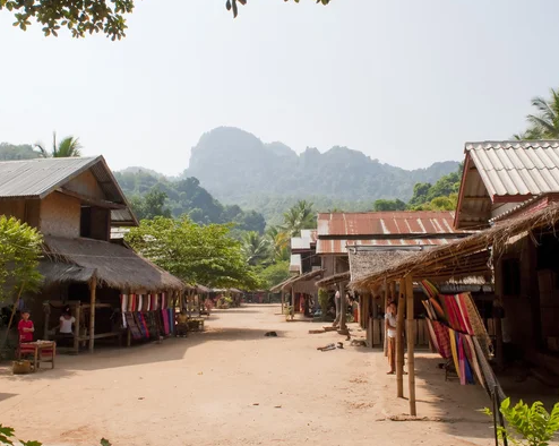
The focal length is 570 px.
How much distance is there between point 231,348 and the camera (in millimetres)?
17477

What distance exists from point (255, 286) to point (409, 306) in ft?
52.5

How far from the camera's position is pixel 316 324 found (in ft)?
97.8

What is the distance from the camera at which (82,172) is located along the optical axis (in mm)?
18527

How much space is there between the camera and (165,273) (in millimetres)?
21069

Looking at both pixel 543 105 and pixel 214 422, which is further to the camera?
pixel 543 105

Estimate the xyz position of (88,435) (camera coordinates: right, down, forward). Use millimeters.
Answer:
(-2304, 2563, 6887)

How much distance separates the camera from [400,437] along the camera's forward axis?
677 cm

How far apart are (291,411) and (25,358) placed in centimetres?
868

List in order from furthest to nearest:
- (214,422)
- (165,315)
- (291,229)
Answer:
(291,229) > (165,315) > (214,422)

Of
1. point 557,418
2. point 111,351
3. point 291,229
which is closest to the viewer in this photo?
point 557,418

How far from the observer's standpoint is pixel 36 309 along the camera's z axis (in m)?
17.2

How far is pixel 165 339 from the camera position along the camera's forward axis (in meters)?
21.0

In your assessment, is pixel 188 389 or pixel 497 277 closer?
pixel 188 389

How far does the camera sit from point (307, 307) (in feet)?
120

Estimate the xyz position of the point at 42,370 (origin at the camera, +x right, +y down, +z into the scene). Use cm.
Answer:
(-521, 325, 1249)

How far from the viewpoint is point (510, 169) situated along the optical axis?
11.4 meters

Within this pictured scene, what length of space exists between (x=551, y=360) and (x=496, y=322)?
2902 millimetres

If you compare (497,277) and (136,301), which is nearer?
(497,277)

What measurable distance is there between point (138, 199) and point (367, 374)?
65.8 meters

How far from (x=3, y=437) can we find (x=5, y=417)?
643 centimetres

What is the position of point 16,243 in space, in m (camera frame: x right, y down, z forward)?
(-6.31, 0.50, 13.60)

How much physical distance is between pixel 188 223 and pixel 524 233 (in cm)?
1759
